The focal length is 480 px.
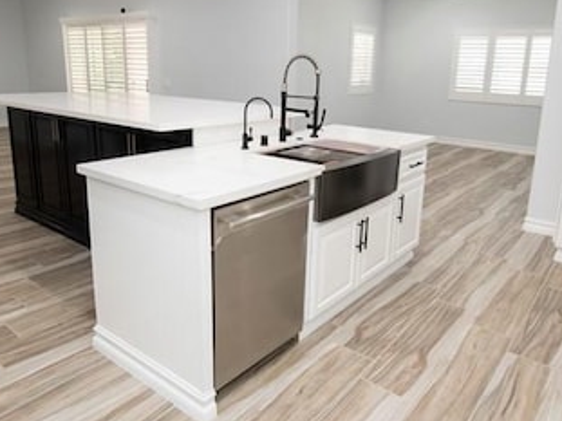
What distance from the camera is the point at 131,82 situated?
7.14 metres

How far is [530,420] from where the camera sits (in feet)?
6.51

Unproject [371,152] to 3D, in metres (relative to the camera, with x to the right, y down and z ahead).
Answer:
(0.49, -0.32, 2.55)

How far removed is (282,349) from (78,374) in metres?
0.94

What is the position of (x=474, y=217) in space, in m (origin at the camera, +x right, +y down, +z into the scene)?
(1.82, 0.05, 4.45)

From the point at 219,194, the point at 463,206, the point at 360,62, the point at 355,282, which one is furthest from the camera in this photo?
the point at 360,62

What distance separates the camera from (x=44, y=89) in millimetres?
9182

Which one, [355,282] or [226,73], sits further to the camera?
[226,73]

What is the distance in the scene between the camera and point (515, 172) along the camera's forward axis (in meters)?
6.25

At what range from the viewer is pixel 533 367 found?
7.57 ft

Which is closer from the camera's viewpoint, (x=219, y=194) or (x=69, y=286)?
(x=219, y=194)

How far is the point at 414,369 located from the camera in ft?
7.50

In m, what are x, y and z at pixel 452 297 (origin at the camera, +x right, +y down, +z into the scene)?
(1.06, 0.52, 2.98)

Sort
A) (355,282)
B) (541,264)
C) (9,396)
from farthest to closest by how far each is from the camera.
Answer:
(541,264) > (355,282) > (9,396)

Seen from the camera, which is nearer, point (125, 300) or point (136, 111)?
point (125, 300)

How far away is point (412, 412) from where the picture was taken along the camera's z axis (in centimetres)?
202

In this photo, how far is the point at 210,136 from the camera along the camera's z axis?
272cm

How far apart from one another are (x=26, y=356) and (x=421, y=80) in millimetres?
7688

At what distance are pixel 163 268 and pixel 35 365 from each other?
888 millimetres

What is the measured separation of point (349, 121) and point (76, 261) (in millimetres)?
5838

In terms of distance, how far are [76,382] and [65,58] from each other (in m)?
7.65

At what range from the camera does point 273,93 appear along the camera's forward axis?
17.5ft

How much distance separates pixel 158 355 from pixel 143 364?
12 cm
